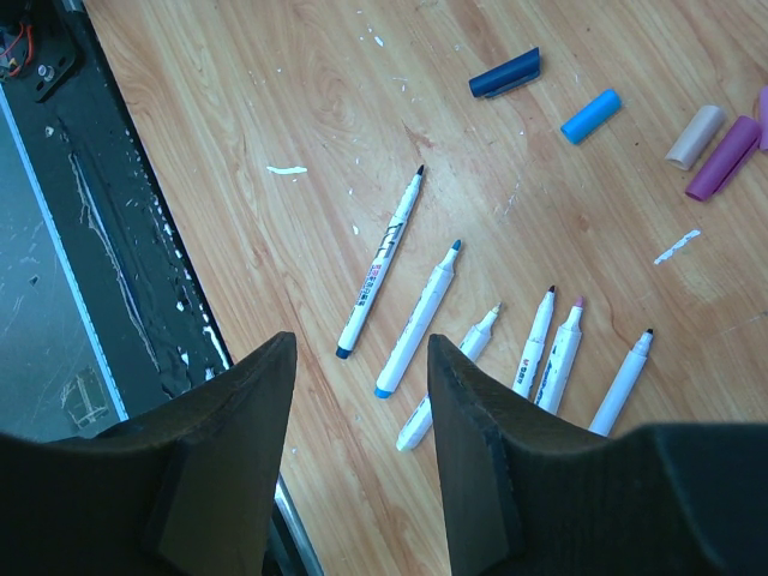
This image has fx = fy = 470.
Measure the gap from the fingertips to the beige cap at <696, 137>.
8.1 inches

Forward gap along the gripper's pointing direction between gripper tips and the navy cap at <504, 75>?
7.2 inches

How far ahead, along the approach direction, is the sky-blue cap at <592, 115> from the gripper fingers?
5.9 inches

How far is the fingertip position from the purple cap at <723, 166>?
8.1 inches

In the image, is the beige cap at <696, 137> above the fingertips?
yes

